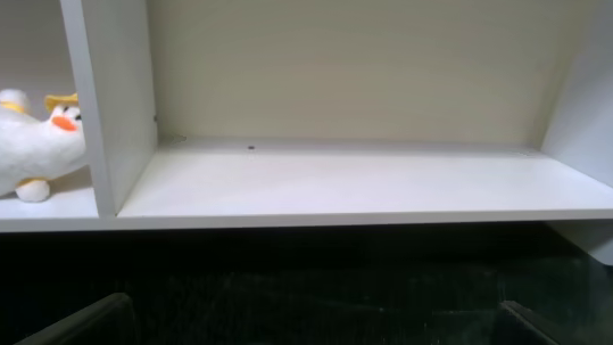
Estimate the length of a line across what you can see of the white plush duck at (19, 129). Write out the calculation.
Actual span ≈ 9.2 cm
Opposite edges: (19, 90), (19, 198)
Span in pixels = 198 - 90 = 108 px
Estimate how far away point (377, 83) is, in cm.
47.2
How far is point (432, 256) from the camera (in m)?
0.44
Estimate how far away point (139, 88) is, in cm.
35.9
